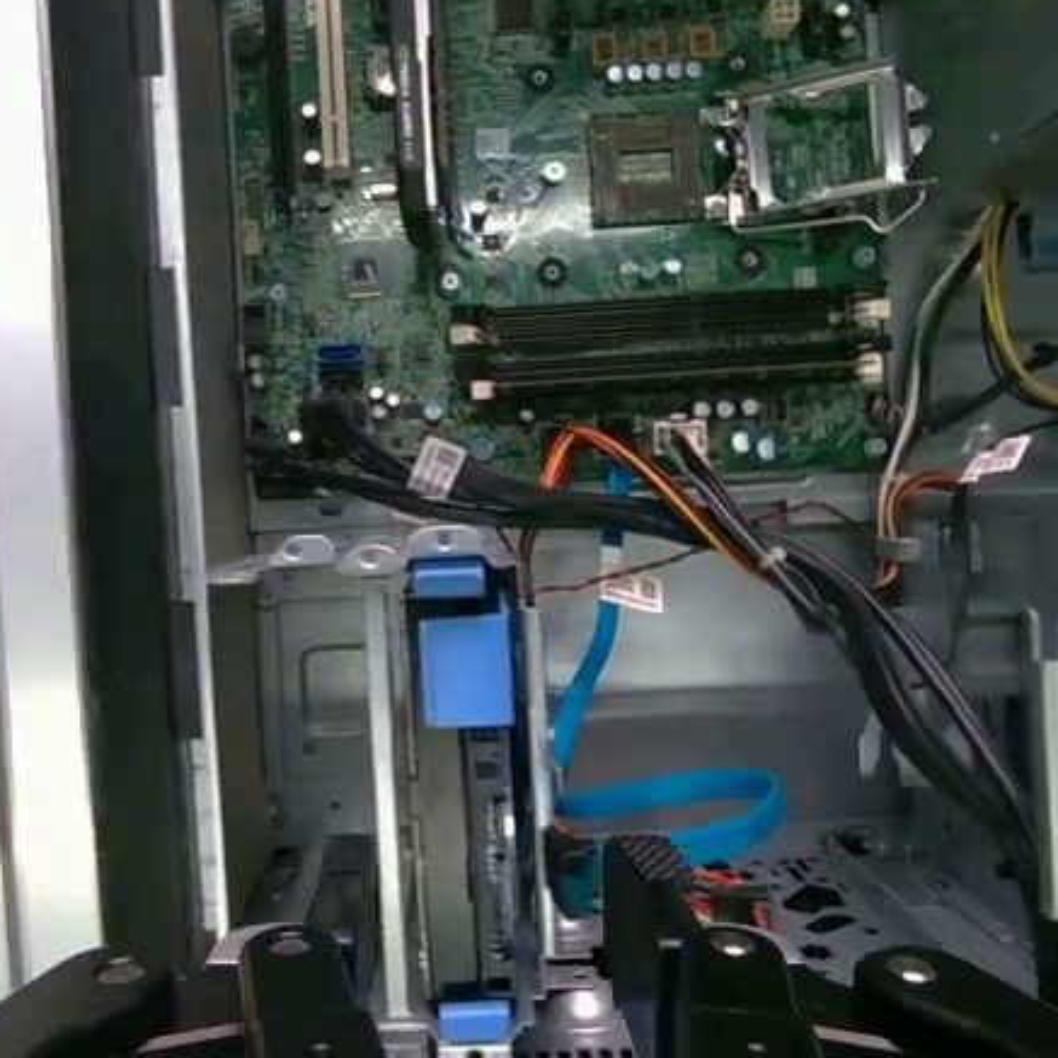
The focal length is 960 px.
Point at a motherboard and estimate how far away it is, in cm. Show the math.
Position in the image: (499, 236)
Opposite edges: (236, 196), (809, 196)
Apparent span = 809 - 236 = 573 px
True span ≈ 22.1 cm
Distance from the camera = focal length * true span / apparent span = 960 * 22.1 / 573 = 37.0 cm
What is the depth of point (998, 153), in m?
0.298
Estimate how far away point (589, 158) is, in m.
0.368
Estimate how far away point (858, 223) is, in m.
0.363
